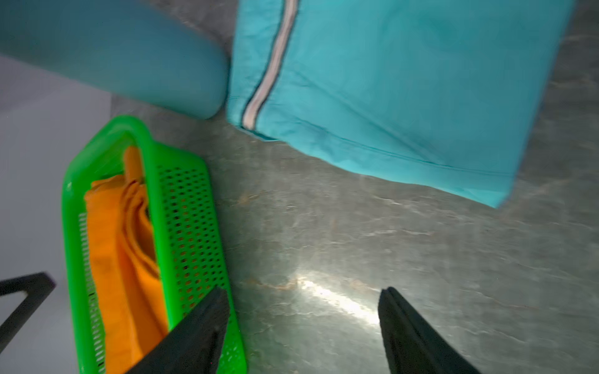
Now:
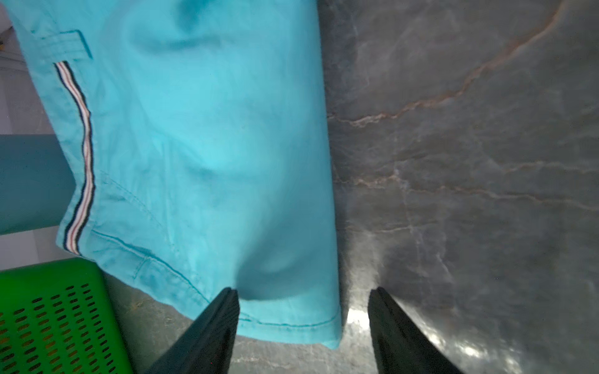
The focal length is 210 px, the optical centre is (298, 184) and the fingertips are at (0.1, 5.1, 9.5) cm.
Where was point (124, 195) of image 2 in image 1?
[310, 82]
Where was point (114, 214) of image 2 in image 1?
[293, 97]
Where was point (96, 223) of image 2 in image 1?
[276, 102]
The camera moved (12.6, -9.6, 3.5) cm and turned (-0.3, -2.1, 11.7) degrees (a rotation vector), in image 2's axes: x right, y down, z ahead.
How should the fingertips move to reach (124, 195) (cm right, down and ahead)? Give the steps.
In image 1: (310, 82)
Lens distortion: small
Without the rotation = (310, 82) rotated by (0.3, 2.1, -11.7) degrees = (297, 79)
Parallax in x = 297 − 124 = 173 px
Pixels from centre = 297 − 298 = -1 px
Depth = (focal length × move right − pixels from centre × move ahead) ÷ parallax = (210 × 12.6 − (-1) × 3.5) ÷ 173 = (2646 − (-3.5)) ÷ 173 = 2649.5 ÷ 173 = 15.3 cm
Right of the camera = (x − centre x) × depth ÷ focal length = (124 − 298) × 15.3 ÷ 210 = -12.7 cm
Down from the camera = (y − centre y) × depth ÷ focal length = (195 − 184) × 15.3 ÷ 210 = 0.8 cm
Offset = (right, down, depth) − fingertips = (-12.7, 0.8, 15.3) − (0.1, 5.1, 9.5) = (-12.8, -4.3, 5.8) cm
Between the fingers? no
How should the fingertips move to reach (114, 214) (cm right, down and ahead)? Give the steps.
In image 1: (293, 97)
Lens distortion: small
Without the rotation = (293, 97) rotated by (0.3, 2.1, -11.7) degrees = (283, 98)
Parallax in x = 283 − 114 = 169 px
Pixels from centre = 283 − 298 = -15 px
Depth = (focal length × move right − pixels from centre × move ahead) ÷ parallax = (210 × 12.6 − (-15) × 3.5) ÷ 169 = (2646 − (-52.5)) ÷ 169 = 2698.5 ÷ 169 = 16.0 cm
Right of the camera ≈ -14.1 cm
Down from the camera ≈ 2.1 cm
Offset = (right, down, depth) − fingertips = (-14.1, 2.1, 16.0) − (0.1, 5.1, 9.5) = (-14.2, -3.0, 6.5) cm
Between the fingers? no
